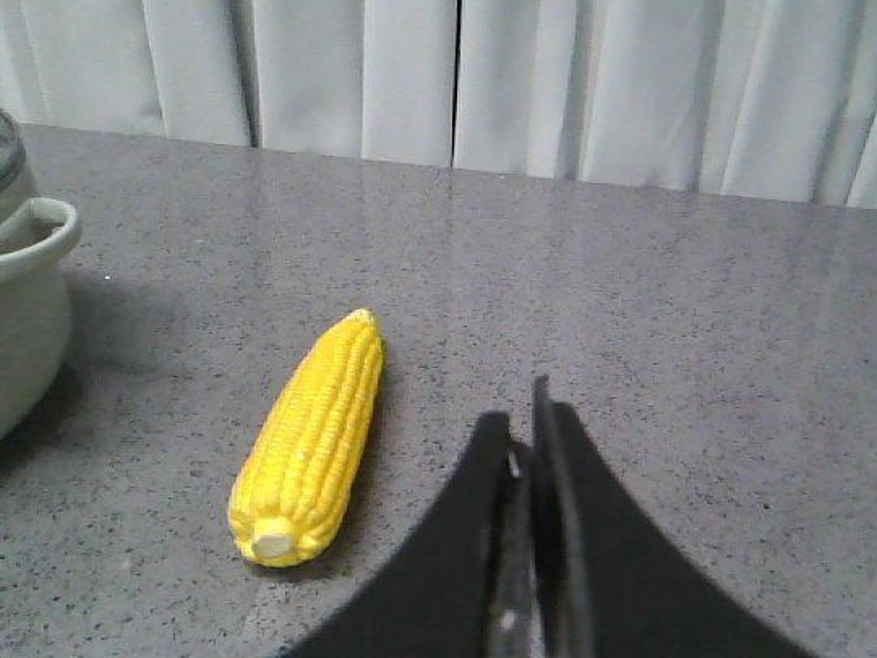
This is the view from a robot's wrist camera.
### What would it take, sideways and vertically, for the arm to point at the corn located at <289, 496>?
The lateral and vertical move bringing the gripper in line with the corn located at <289, 496> is 3.9 in left and 5.8 in down.

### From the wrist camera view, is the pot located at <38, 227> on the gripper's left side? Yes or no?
yes

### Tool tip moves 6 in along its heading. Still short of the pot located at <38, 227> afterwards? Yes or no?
yes

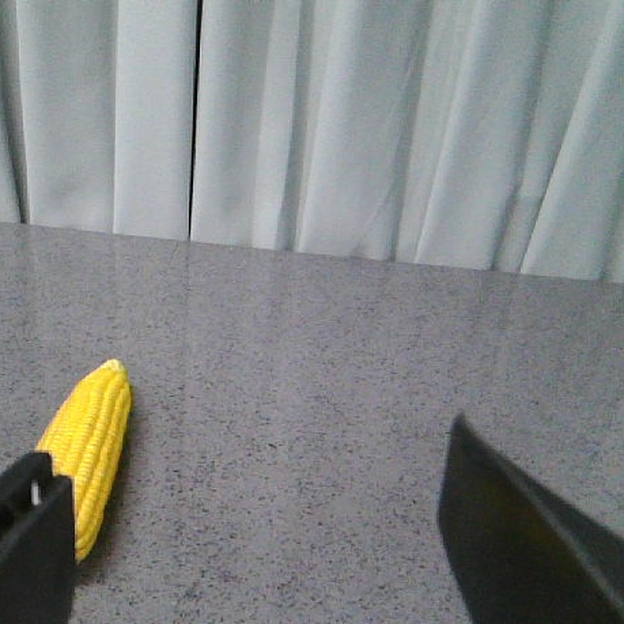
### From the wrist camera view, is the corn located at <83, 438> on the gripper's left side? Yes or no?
yes

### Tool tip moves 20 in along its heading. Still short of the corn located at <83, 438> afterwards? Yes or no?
no

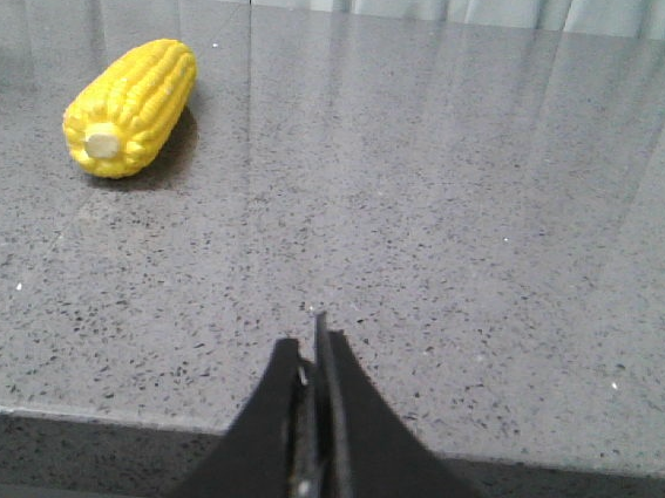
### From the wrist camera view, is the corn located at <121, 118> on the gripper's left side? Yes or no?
yes

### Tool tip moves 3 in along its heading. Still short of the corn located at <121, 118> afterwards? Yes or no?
yes

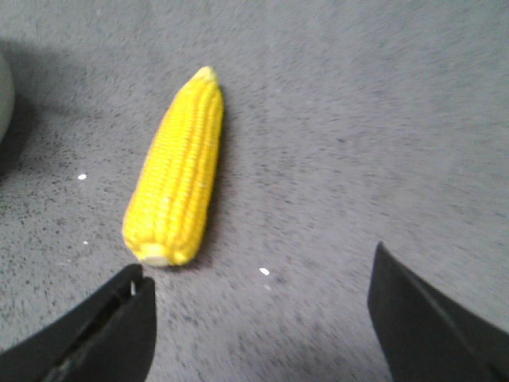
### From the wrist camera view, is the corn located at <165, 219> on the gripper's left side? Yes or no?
yes

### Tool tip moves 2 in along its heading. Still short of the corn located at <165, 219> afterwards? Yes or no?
yes

